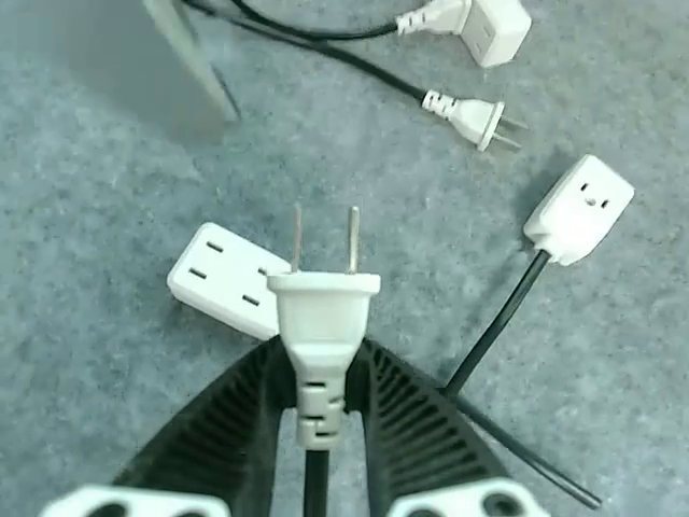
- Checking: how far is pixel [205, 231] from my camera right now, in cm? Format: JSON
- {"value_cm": 18.3}
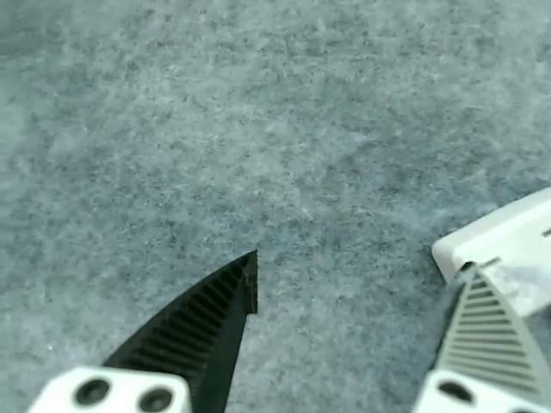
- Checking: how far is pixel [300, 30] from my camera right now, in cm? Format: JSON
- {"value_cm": 14.1}
